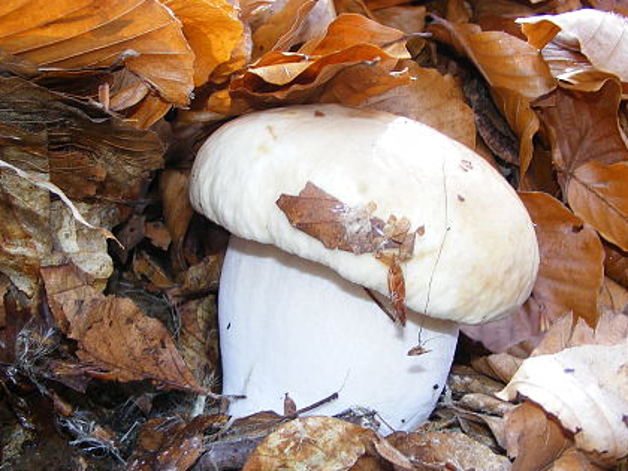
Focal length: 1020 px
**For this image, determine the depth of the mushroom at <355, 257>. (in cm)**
approx. 27.1 centimetres

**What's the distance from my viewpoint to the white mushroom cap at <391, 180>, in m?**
approx. 0.273 metres

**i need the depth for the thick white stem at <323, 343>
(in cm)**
approx. 30.5 centimetres

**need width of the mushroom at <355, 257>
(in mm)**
approx. 94 millimetres

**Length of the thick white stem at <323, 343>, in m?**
approx. 0.072 metres

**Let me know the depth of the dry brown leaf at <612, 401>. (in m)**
approx. 0.270 metres

